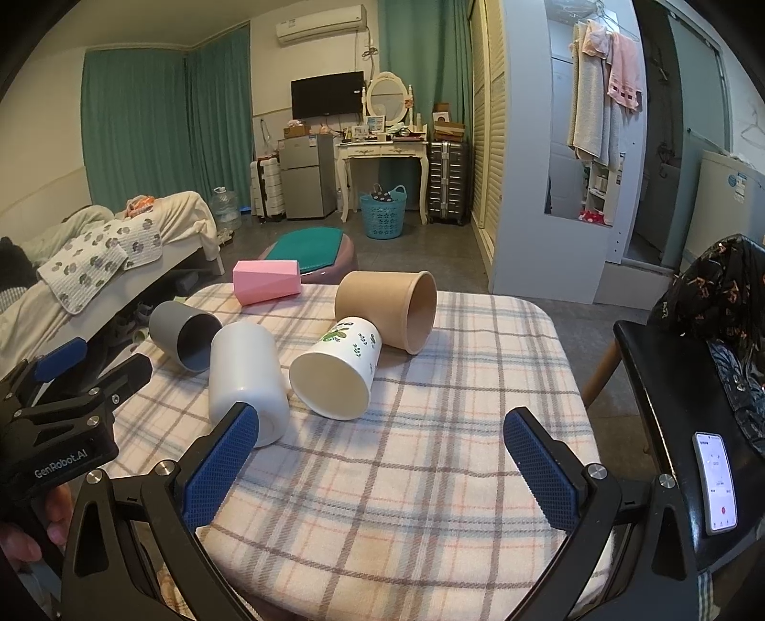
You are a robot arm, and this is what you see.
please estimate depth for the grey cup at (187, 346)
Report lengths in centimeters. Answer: 31.4 cm
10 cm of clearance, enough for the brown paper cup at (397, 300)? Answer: yep
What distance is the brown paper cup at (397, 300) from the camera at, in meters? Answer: 0.280 m
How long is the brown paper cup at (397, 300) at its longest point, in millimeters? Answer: 111 mm
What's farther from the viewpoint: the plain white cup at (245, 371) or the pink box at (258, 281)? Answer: the pink box
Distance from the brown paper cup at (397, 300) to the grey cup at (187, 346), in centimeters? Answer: 26.9 cm
